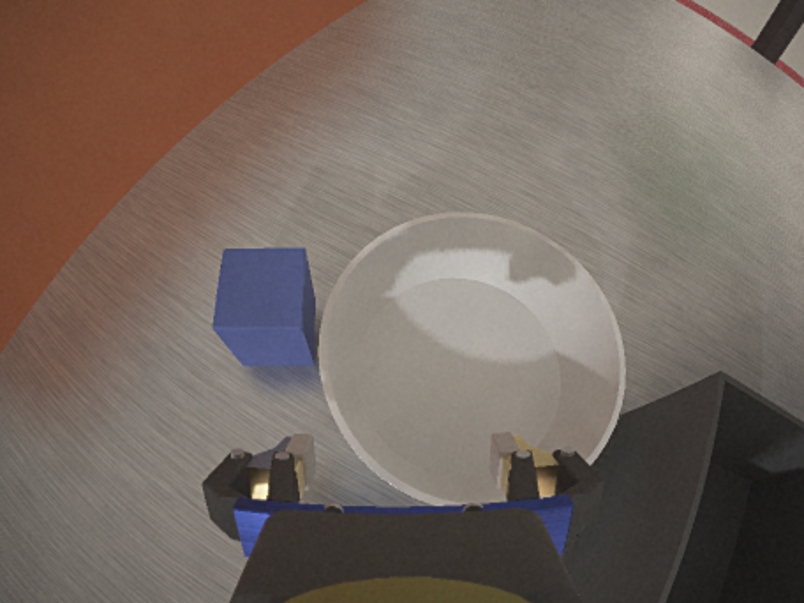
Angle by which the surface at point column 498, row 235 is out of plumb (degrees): 6
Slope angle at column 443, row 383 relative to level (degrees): 0
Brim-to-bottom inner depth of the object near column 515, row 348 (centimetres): 4
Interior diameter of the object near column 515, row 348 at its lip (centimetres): 14
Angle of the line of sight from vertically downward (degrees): 26
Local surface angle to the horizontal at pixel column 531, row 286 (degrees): 63
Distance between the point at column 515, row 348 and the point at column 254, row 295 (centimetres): 14
